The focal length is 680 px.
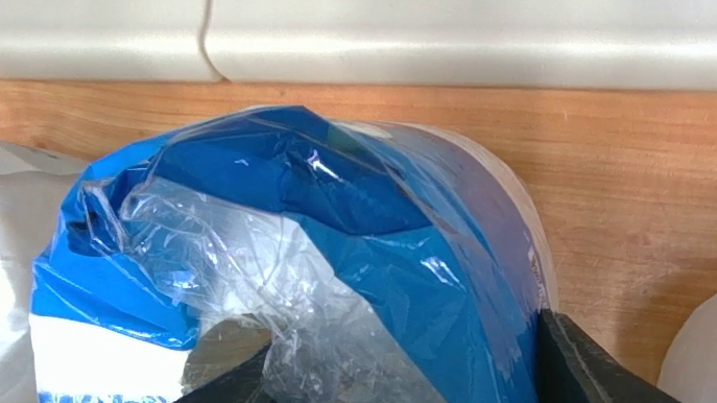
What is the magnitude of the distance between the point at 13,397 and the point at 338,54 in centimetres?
16.9

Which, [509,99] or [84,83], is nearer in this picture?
[509,99]

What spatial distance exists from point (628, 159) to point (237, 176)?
0.649 ft

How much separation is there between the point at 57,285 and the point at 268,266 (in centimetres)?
5.4

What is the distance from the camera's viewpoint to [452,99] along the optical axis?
28.5cm

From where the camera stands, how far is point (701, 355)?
207 mm

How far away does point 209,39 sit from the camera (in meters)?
0.29

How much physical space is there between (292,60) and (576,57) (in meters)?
0.11

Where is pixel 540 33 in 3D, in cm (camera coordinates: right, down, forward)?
(6.8, -6.2, 25.1)

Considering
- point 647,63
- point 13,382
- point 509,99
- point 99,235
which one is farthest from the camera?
point 509,99

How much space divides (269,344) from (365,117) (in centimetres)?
18.9

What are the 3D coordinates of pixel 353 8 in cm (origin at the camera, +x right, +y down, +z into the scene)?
(-0.1, -7.5, 27.1)

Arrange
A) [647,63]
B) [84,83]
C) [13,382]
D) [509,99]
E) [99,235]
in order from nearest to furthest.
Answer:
[99,235], [13,382], [647,63], [509,99], [84,83]

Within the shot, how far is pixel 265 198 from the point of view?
0.11 m

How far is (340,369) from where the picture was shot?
0.358 feet

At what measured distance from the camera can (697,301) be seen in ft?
0.83

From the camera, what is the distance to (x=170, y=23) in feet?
0.96

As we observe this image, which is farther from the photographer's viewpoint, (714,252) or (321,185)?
(714,252)

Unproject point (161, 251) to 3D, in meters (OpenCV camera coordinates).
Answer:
(-0.034, 0.009, 0.123)

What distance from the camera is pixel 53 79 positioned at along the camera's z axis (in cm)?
33.7

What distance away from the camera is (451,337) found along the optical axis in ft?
0.35

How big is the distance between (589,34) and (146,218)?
0.18 metres

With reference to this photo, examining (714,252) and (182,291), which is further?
(714,252)
